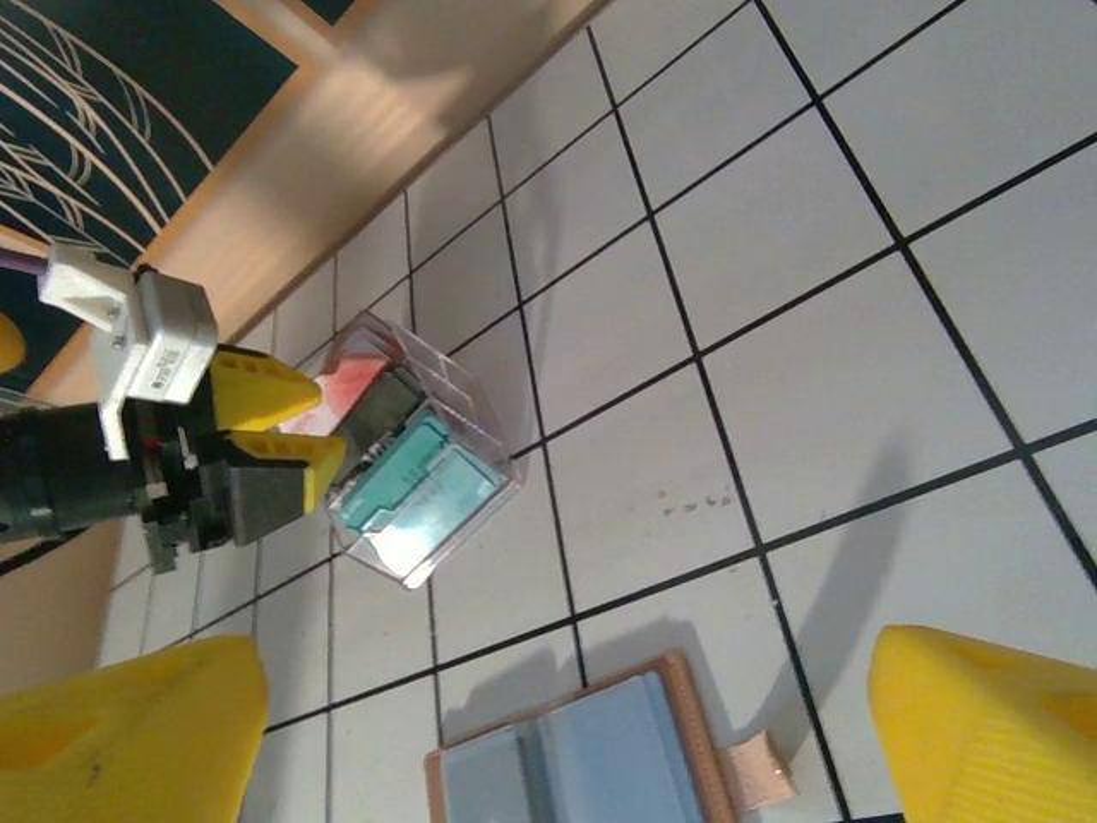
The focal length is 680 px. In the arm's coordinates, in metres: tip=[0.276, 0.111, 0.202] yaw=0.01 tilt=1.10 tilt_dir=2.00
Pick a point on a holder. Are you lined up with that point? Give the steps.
Holder: pixel (566, 763)
Spot straight below the gripper: (931, 724)
Offset right in the image ≈ -0.148 m
Offset up in the image ≈ -0.009 m
Image right, in the arm's axes = (cos(yaw), sin(yaw)) = (cos(0.01), sin(0.01)) = (1.000, 0.010)
Image up, in the arm's axes = (-sin(yaw), cos(yaw)) = (-0.010, 1.000)
Move = offset right · image right + offset up · image up = -0.148 · (1.000, 0.010) + (-0.009) · (-0.010, 1.000) = (-0.148, -0.010) m
New position = tip + move = (0.276, 0.111) + (-0.148, -0.010) = (0.128, 0.101) m
Length of the move = √((-0.148)² + (-0.010)²) = 0.148 m
Lined up (within 0.02 m)? 0.148 ≥ 0.02, so no
